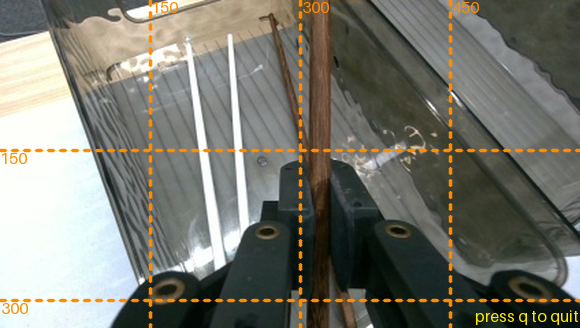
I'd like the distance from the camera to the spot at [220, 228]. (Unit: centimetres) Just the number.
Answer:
18.2
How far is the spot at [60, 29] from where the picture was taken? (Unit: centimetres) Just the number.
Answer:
15.6
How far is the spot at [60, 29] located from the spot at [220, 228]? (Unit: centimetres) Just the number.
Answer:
13.9
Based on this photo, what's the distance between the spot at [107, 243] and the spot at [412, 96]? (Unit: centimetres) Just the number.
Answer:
20.0
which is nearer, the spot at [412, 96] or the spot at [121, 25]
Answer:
spot at [412, 96]
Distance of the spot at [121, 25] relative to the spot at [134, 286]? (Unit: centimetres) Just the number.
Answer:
17.8
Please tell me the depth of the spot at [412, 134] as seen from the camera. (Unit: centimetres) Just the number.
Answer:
17.7
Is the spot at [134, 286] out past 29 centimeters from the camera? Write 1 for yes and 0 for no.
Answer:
0
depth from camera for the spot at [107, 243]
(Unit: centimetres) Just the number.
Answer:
17.7
